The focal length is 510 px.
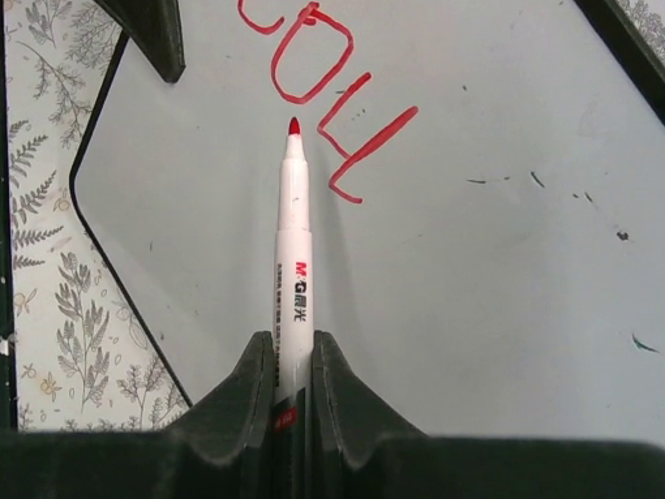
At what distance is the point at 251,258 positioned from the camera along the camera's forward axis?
239 mm

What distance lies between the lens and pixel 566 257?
15.1cm

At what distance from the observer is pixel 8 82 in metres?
0.377

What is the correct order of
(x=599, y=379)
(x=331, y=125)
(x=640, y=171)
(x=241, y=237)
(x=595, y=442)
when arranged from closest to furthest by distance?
1. (x=595, y=442)
2. (x=640, y=171)
3. (x=599, y=379)
4. (x=331, y=125)
5. (x=241, y=237)

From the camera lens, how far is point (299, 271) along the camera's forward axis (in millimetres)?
127

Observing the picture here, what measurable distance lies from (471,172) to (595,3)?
0.052m

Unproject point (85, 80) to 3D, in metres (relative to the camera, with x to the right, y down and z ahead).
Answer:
(-0.188, -0.129, 0.384)

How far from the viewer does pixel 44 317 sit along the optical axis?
337mm

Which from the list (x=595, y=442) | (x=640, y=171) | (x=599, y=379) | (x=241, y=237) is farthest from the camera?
(x=241, y=237)

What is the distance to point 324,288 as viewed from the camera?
0.696 feet

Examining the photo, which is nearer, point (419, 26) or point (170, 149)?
point (419, 26)

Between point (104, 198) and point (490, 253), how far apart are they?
247mm

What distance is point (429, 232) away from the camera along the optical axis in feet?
0.576

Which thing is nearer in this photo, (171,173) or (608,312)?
(608,312)

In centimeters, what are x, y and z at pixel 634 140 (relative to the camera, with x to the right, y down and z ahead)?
(7.5, -2.7, 13.2)

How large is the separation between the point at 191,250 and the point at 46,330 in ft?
0.483

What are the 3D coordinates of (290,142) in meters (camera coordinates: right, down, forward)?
(-0.012, -0.029, 0.142)

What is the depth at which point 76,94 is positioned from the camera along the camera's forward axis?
38.0 centimetres

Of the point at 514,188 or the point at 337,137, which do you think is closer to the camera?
the point at 514,188

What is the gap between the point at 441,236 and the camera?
17.3cm

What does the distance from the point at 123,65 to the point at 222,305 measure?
13.3 cm

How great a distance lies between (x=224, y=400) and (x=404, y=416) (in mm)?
130

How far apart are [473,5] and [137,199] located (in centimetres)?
21.2
